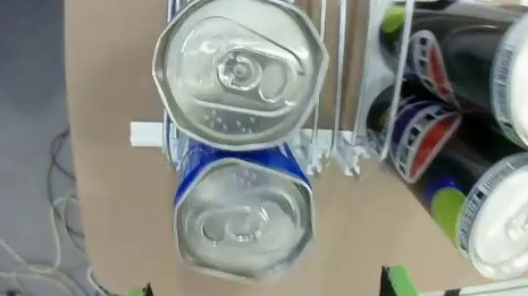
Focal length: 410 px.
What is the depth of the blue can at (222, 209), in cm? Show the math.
True size ≈ 4.8 cm
Endpoints: (174, 208), (313, 213)
Apparent size = sqrt((313 - 174)^2 + (213 - 208)^2) = 139 px
Depth = focal length * true size / apparent size = 410 * 4.8 / 139 = 14.2 cm
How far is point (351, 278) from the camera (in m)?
0.33
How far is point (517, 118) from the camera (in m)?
0.13
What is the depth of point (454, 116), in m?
0.19
